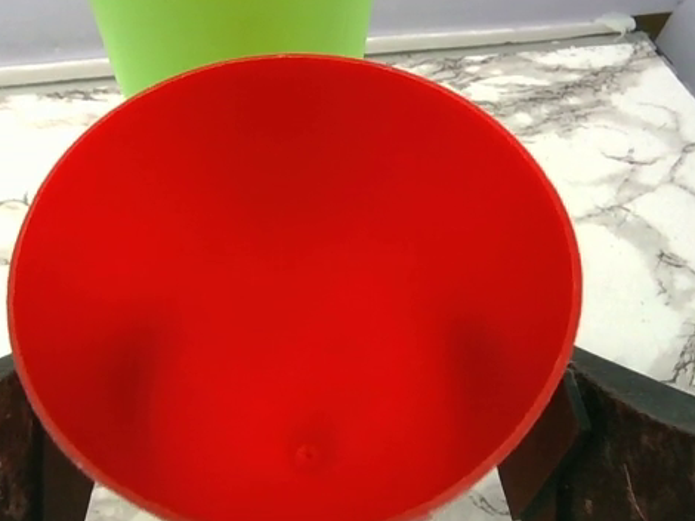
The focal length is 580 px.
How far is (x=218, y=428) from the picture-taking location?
13.6cm

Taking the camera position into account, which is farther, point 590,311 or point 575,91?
point 575,91

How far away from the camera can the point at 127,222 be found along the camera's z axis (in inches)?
4.23

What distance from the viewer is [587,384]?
0.09 metres

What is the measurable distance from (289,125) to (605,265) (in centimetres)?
22.9

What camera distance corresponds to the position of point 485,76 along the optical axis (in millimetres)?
378

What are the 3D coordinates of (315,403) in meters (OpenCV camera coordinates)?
(-0.008, 0.036, 0.149)

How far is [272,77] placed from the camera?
4.24 inches

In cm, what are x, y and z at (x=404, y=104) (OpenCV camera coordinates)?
(1.0, -2.9, 10.8)

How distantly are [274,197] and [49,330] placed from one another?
5.6 cm

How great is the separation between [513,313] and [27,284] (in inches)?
3.07

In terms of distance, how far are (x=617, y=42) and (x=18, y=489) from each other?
466mm

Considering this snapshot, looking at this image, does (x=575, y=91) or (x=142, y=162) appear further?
(x=575, y=91)

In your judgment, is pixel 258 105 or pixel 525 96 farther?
pixel 525 96

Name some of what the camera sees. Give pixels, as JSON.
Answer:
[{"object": "red wine glass", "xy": [293, 258]}]

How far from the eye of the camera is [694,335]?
274mm

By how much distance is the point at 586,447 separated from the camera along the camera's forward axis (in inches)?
3.58

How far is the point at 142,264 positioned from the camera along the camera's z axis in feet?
0.37
